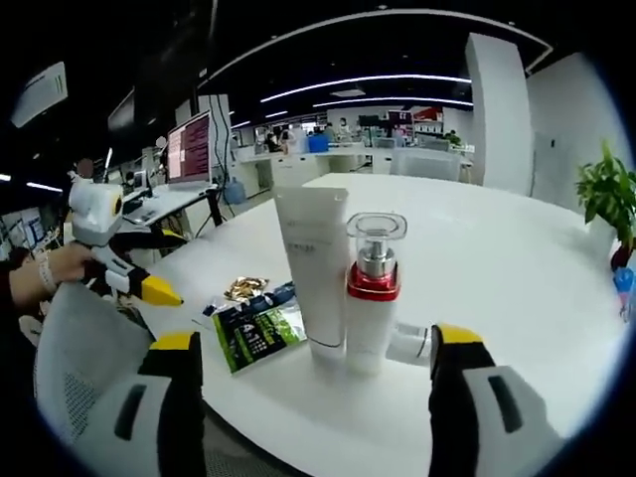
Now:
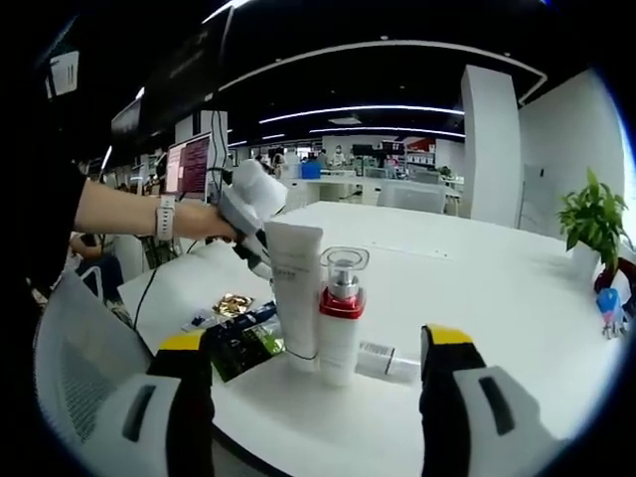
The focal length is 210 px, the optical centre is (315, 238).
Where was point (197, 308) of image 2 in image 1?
[208, 295]
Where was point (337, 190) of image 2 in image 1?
[346, 162]
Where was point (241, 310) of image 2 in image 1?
[256, 294]
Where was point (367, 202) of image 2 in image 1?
[379, 172]
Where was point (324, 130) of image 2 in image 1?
[328, 104]
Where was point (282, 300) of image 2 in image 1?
[300, 280]
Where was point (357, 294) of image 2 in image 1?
[392, 271]
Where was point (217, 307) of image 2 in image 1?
[229, 293]
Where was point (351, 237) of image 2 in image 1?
[366, 207]
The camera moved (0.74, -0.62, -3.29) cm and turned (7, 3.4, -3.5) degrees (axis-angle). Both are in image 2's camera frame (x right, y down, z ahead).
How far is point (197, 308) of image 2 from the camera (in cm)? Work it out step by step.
In image 1: (208, 295)
Lens distortion: too large to triangulate
Depth by eye ≈ 33.3 cm
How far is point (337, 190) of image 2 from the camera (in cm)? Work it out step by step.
In image 1: (346, 162)
Lens distortion: small
Without the rotation = (346, 162) rotated by (-7, -3.4, 3.5) degrees = (336, 192)
Disparity in y = 192 − 190 = 2 px, too small to triangulate
Depth by eye ≈ 343.8 cm
